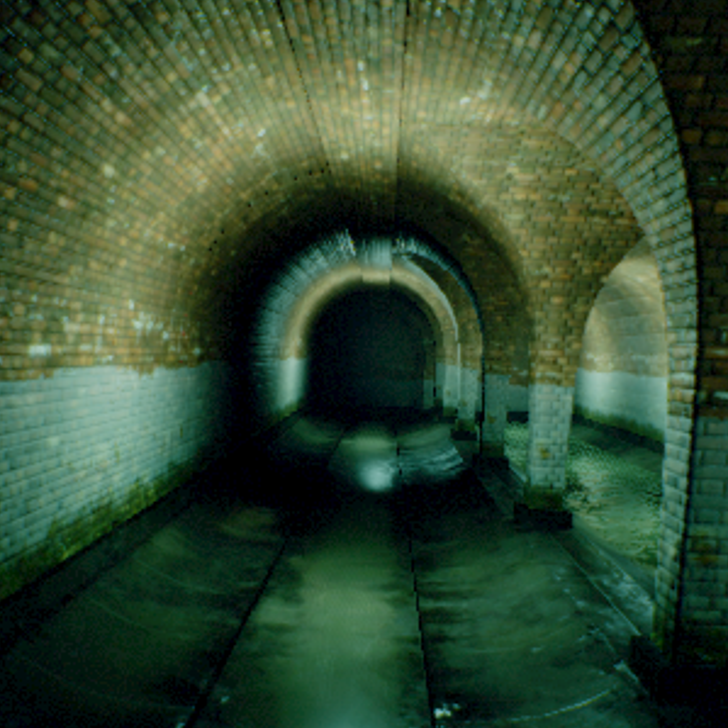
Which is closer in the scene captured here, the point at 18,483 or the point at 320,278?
the point at 18,483

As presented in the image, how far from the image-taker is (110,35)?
4.91 meters

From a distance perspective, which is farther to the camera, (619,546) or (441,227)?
(441,227)

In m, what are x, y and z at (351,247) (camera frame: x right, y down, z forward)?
(-0.26, -2.45, 17.14)

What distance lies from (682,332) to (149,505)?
6.31 m

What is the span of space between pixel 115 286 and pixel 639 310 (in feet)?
52.3

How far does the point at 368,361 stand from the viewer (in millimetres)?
30009

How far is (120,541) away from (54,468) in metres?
1.62

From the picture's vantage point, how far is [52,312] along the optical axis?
612 centimetres

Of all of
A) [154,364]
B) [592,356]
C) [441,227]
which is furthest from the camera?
[592,356]

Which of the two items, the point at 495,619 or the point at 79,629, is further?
the point at 495,619

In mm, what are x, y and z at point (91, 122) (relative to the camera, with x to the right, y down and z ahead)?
(-1876, -1634, 5550)

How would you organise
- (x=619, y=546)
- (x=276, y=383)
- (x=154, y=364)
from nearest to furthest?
1. (x=154, y=364)
2. (x=619, y=546)
3. (x=276, y=383)

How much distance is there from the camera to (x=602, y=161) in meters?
5.57

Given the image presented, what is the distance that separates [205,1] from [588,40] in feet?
7.69

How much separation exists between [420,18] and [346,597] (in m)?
5.47

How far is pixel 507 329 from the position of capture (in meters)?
14.7

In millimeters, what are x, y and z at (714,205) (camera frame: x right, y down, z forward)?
(1998, -882, 4569)

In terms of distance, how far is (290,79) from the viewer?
6.75m

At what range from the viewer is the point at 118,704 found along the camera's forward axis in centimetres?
504

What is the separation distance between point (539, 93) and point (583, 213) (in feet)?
11.8

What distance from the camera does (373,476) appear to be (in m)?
16.4

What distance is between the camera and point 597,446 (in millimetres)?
22246
